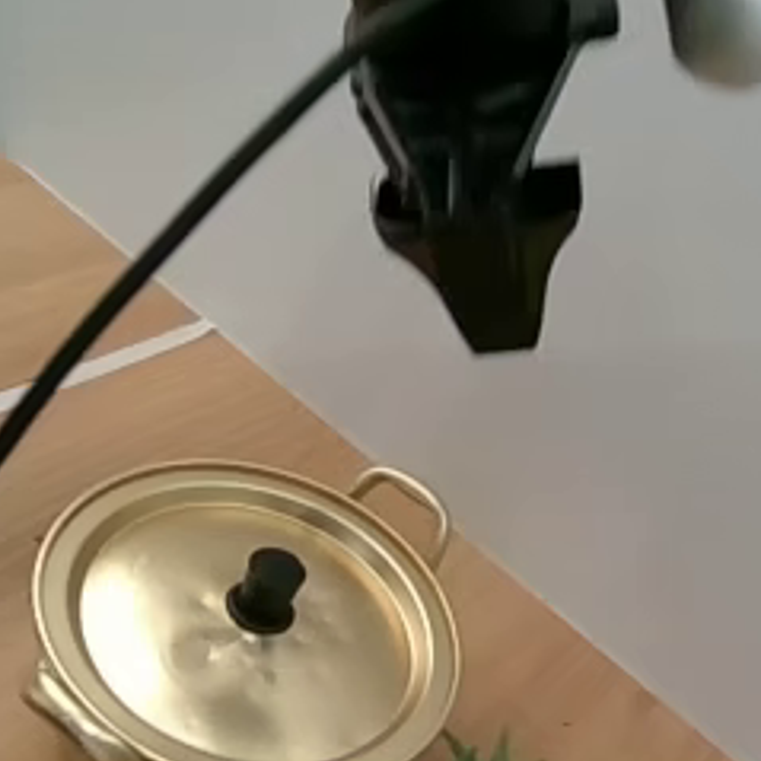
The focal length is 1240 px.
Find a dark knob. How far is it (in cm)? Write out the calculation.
Position in the image: (259, 600)
Edges: (249, 628), (287, 551)
Size in pixels = sqrt((287 - 249)^2 + (628 - 551)^2) = 86 px
Real size ≈ 3.3 cm
Depth = focal length * real size / size in pixels = 1240 * 3.3 / 86 = 47.6 cm
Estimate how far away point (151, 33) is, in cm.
68.2
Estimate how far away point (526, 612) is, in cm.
66.4
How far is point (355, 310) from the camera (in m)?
0.674
